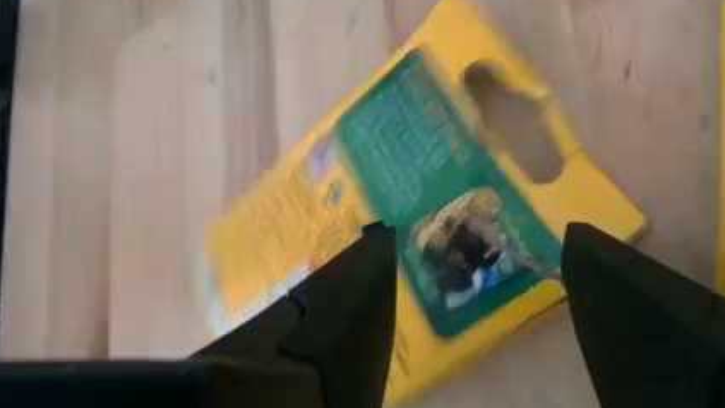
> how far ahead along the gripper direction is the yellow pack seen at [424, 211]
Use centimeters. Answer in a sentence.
That'd be 1.9 cm.
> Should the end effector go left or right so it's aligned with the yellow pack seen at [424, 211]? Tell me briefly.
Looks like left.
